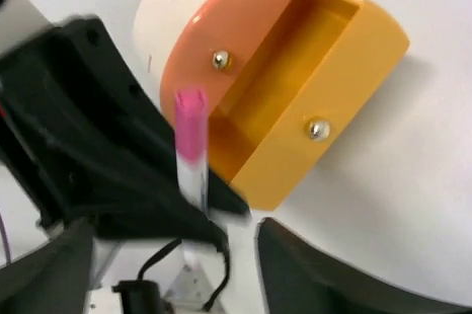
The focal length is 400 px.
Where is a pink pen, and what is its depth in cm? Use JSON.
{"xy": [190, 121], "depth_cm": 15.2}
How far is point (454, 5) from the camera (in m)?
0.44
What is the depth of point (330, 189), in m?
0.50
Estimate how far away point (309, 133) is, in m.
0.38
